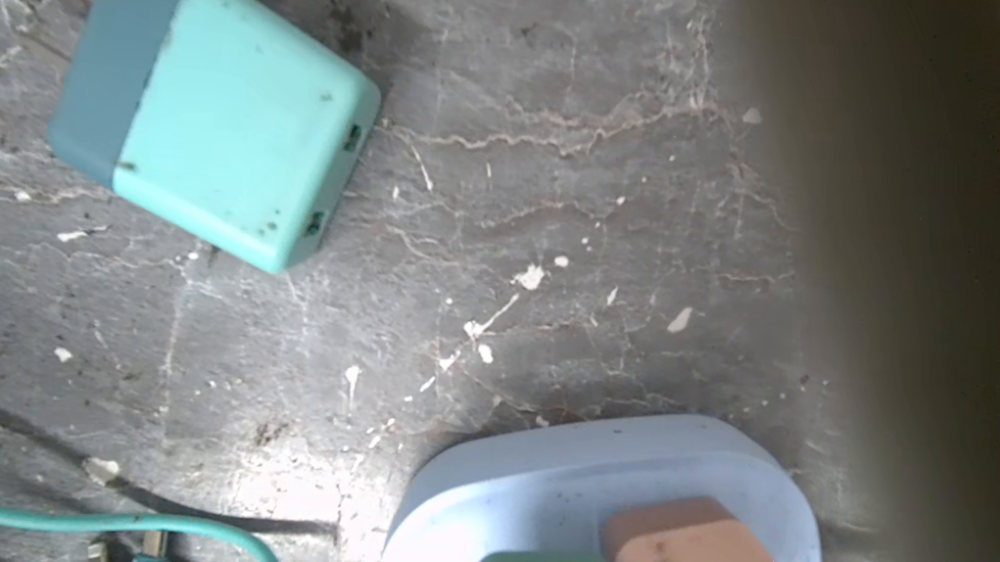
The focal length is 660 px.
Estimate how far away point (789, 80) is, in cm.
14.7
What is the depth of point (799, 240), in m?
0.15
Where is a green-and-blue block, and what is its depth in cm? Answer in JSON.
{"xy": [213, 113], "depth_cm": 11.8}
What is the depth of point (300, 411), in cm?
15.9
